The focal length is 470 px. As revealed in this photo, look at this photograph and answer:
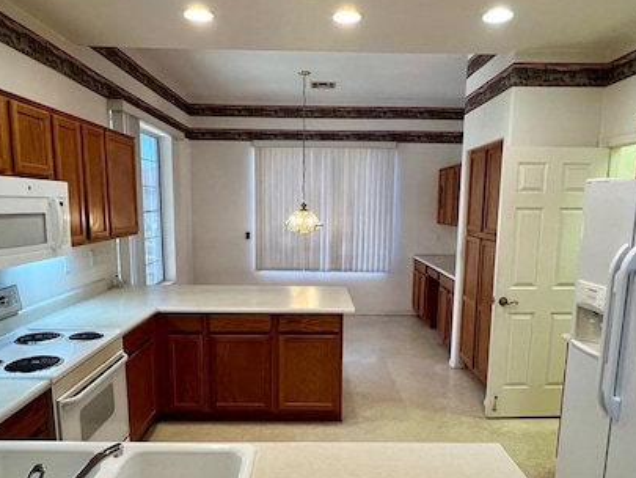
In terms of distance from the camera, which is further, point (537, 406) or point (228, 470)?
point (537, 406)

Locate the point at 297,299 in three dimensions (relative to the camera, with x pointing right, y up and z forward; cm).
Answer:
(-15, -47, 355)

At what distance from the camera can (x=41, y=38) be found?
9.48 ft

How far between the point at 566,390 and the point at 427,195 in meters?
4.44

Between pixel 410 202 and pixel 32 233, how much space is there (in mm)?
5119

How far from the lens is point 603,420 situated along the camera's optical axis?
202 cm

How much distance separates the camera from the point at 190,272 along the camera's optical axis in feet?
20.8

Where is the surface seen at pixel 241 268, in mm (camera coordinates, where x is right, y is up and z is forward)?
(-1072, -428, 6553)

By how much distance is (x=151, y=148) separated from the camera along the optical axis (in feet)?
17.4

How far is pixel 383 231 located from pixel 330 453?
5345mm

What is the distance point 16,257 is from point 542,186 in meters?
3.23

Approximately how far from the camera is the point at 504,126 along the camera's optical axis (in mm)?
3575

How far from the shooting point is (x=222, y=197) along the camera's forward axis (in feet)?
21.3

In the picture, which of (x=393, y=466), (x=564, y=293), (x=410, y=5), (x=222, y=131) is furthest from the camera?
(x=222, y=131)

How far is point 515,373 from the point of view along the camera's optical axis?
3.47 metres

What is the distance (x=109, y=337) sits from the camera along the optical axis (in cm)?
248

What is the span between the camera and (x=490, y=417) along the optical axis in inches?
137

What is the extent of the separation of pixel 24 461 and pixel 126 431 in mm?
1379

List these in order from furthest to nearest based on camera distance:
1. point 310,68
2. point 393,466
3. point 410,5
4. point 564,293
1. point 310,68
2. point 564,293
3. point 410,5
4. point 393,466

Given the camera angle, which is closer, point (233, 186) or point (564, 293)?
point (564, 293)

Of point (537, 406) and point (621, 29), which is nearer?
point (621, 29)

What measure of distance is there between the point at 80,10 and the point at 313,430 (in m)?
2.96

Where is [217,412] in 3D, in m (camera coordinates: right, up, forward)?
(-0.74, -1.28, 3.35)
